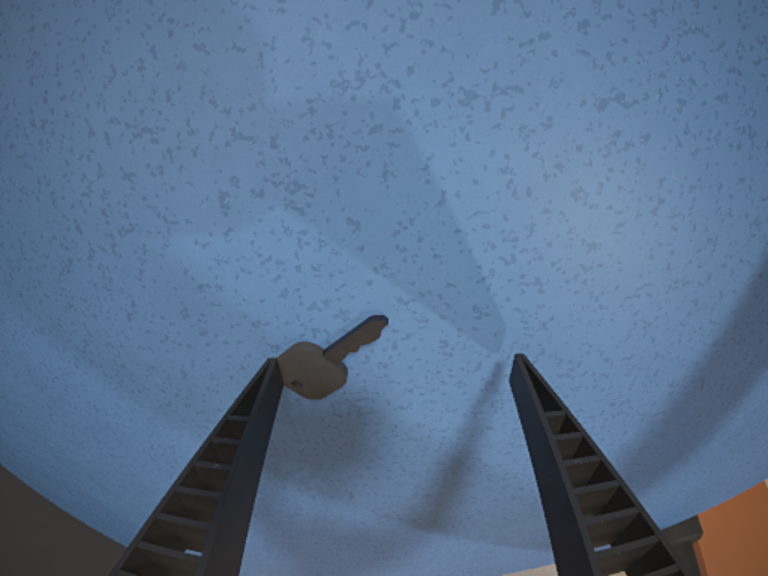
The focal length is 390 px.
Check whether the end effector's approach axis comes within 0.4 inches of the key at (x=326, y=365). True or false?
False.
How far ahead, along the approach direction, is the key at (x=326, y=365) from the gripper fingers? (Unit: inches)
That'd be 0.3 inches.
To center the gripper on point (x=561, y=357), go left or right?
I'd say right.
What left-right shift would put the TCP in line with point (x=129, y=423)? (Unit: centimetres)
Best guess: 13.7 centimetres to the left.
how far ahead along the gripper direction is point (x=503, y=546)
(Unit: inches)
Roughly 1.3 inches.
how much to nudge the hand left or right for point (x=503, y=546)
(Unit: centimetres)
From here, 9.0 centimetres to the right.
